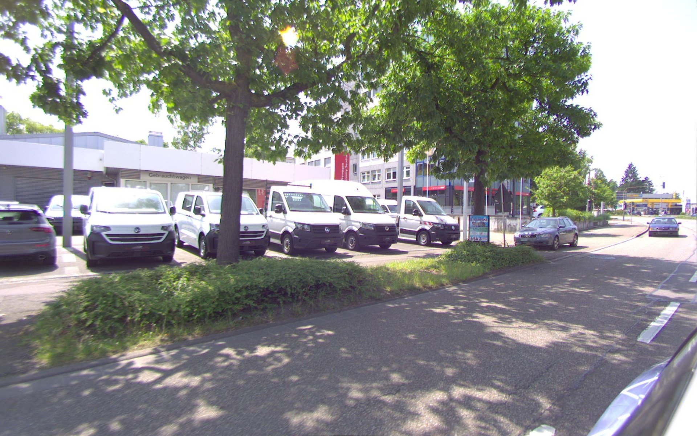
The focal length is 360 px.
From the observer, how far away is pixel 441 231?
54.0ft

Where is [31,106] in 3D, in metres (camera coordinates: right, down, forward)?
(-5.98, -1.98, 6.90)

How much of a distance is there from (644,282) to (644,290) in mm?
1281

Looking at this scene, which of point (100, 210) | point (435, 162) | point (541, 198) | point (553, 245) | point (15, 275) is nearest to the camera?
point (15, 275)

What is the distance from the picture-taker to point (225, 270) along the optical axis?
5.91 m

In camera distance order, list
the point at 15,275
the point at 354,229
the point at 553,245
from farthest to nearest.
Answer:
the point at 553,245 > the point at 354,229 > the point at 15,275

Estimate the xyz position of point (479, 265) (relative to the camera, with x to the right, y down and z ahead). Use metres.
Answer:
(3.69, 1.36, 9.84)

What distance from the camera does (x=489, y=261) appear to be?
10.3 meters

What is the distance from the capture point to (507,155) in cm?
1452

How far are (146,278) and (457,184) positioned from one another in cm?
4107

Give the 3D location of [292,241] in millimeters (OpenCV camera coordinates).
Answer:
(-1695, 883, 11902)

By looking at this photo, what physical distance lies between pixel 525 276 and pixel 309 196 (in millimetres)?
8167

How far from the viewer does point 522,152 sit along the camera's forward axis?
49.8 feet

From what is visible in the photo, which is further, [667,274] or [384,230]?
[384,230]

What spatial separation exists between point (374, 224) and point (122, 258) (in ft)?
26.7

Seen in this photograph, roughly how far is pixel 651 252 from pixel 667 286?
8878 millimetres

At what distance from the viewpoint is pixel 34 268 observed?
8.58 meters

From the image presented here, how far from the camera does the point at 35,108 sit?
6949 millimetres

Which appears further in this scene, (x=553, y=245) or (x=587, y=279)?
(x=553, y=245)

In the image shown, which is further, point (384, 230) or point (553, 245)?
point (553, 245)

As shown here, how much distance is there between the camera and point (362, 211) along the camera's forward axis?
14.1m

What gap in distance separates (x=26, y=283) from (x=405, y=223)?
14222mm

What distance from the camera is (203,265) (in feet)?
22.7
